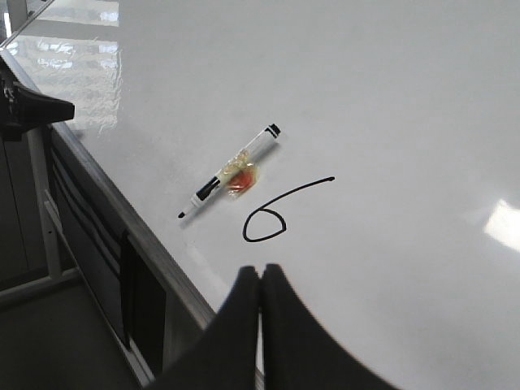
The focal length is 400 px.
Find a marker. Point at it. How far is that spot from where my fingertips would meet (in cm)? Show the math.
Where the fingertips would meet: at (265, 294), depth ≈ 11.7 cm
Marker: at (262, 142), depth ≈ 43.4 cm
Ahead = object depth − fingertip depth = 43.4 − 11.7 = 31.7 cm
Right of the fingertips ≈ -0.1 cm
Down from the fingertips ≈ -8.0 cm
Distance = √(ahead² + right² + down²) = √(31.7² + (-0.1)² + (-8.0)²) = 32.7 cm
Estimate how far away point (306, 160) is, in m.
0.409
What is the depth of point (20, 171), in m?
1.131
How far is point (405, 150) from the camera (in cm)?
36.6
